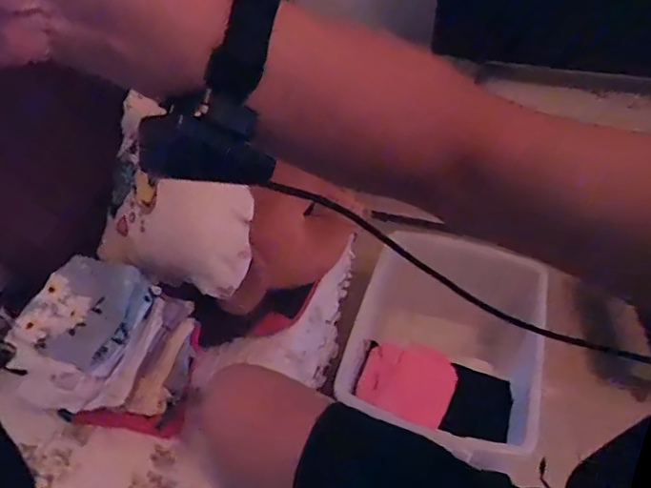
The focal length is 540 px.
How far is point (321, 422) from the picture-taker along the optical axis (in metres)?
0.633

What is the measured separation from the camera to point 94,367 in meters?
0.709

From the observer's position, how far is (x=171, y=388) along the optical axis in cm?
78.1

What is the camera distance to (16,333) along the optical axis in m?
0.778

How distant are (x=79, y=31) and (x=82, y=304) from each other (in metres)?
0.642

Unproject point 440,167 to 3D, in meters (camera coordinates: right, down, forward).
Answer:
(0.082, -0.054, 0.383)

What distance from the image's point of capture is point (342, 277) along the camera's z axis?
1294mm

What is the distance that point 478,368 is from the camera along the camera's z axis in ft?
3.991

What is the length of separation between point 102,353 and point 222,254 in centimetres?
21.6

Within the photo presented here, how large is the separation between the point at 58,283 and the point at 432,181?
25.81 inches

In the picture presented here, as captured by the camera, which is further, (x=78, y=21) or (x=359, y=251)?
(x=359, y=251)

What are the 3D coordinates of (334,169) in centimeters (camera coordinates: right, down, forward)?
(0.6, -5.1, 36.8)

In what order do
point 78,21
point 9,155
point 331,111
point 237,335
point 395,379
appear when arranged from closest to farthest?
point 78,21
point 331,111
point 9,155
point 237,335
point 395,379

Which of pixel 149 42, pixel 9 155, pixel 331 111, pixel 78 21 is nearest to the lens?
pixel 78 21

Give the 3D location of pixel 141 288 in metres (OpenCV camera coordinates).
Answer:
(-0.266, 0.064, 0.781)

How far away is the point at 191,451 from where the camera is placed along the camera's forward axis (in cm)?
78.2

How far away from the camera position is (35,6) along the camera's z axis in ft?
0.765

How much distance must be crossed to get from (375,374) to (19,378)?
701 mm

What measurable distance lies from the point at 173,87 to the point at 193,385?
0.633 meters

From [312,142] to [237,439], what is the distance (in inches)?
18.21

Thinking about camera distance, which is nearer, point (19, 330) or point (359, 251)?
point (19, 330)

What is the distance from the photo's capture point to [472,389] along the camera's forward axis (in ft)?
3.825

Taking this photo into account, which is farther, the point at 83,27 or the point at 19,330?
the point at 19,330
